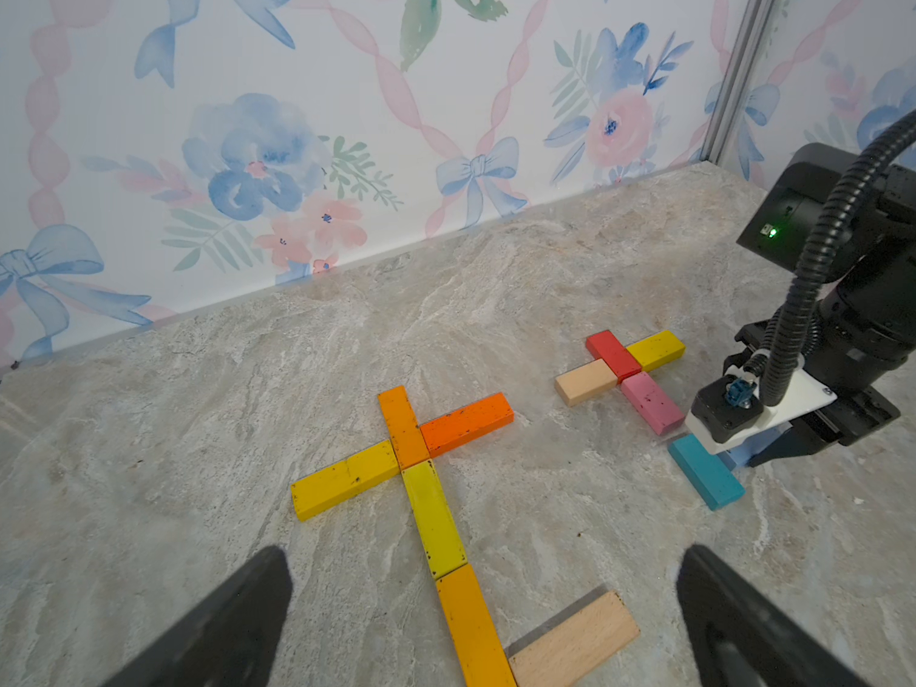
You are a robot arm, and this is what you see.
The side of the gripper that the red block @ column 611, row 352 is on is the right.
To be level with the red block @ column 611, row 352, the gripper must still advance 327 mm.
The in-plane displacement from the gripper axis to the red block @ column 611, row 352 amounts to 138 mm to the right and 138 mm down.
